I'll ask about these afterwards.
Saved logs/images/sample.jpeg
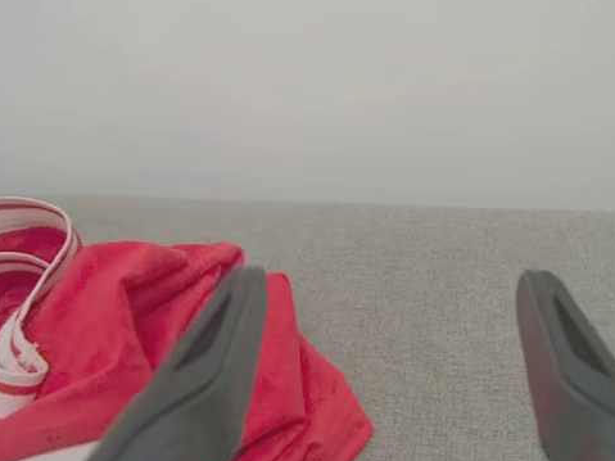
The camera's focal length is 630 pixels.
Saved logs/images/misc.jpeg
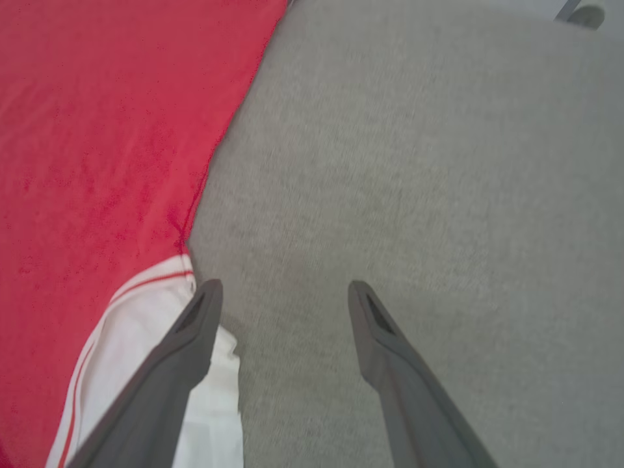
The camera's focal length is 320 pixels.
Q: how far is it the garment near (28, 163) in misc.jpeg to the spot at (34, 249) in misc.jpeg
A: 6.4 centimetres
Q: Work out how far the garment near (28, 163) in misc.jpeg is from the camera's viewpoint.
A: 20.5 centimetres
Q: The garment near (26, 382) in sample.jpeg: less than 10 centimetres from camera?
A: No
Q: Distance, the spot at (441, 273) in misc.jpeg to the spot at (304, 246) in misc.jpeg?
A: 8.2 centimetres
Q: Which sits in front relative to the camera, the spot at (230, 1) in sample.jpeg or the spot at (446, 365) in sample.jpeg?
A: The spot at (446, 365) in sample.jpeg
